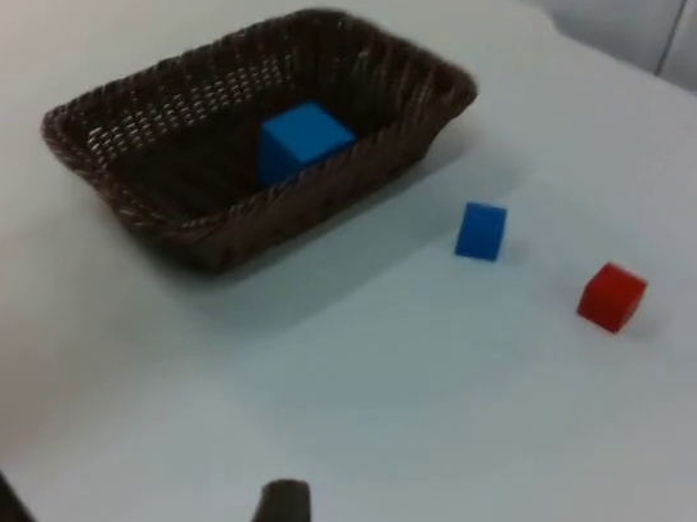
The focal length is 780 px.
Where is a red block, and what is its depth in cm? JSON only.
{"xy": [611, 297], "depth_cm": 50.6}
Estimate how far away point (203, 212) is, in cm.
58.5
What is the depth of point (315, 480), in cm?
43.9
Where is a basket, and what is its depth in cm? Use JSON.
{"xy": [194, 235], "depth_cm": 48.2}
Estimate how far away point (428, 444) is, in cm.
45.7
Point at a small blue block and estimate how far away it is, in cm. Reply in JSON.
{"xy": [479, 233], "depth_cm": 55.1}
